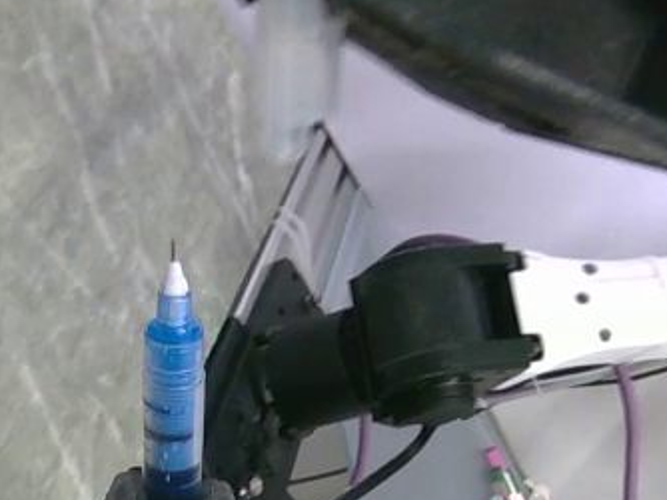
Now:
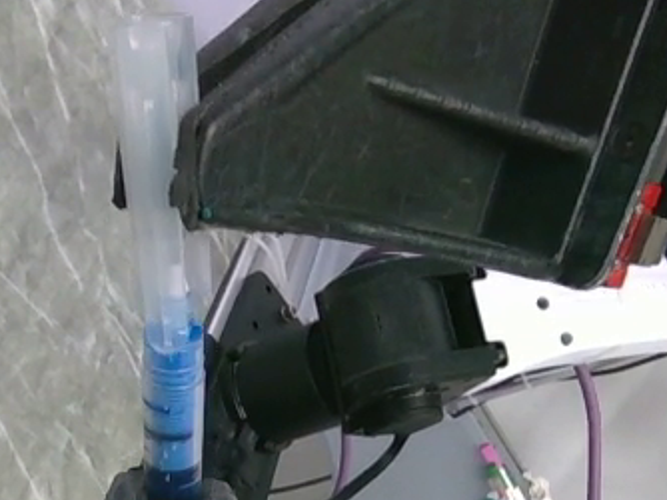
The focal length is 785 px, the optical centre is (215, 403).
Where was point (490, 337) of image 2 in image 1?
[526, 329]
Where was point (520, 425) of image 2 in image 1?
[524, 431]
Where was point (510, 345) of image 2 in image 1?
[546, 337]
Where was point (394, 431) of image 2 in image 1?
[423, 420]
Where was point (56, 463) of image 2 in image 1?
[88, 433]
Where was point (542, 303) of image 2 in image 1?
[581, 297]
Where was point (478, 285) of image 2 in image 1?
[516, 276]
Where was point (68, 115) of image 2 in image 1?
[109, 86]
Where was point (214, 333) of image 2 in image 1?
[241, 316]
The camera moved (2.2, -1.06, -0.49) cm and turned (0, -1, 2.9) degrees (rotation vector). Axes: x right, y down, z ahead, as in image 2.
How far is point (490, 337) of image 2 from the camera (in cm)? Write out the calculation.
Match in image 1: (526, 329)
Lens distortion: small
With the camera's turn undone = (526, 329) rotated by (0, 1, -2.9) degrees = (538, 312)
Disparity in x = 538 - 490 = 48 px
Pixels from centre = 538 - 215 = 323 px
Depth = (focal length * move right - pixels from centre * move ahead) / disparity = (785 * 2.2 - 323 * (-0.49)) / 48 = (1727 - (-158.27)) / 48 = 1885.27 / 48 = 39.3 cm
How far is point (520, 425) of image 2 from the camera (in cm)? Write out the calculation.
Match in image 1: (524, 431)
Lens distortion: small
With the camera's turn undone = (524, 431) rotated by (0, 1, -2.9) degrees = (541, 415)
Disparity in x = 541 - 520 = 21 px
Pixels from centre = 541 - 215 = 326 px
Depth = (focal length * move right - pixels from centre * move ahead) / disparity = (785 * 2.2 - 326 * (-0.49)) / 21 = (1727 - (-159.74)) / 21 = 1886.74 / 21 = 89.8 cm
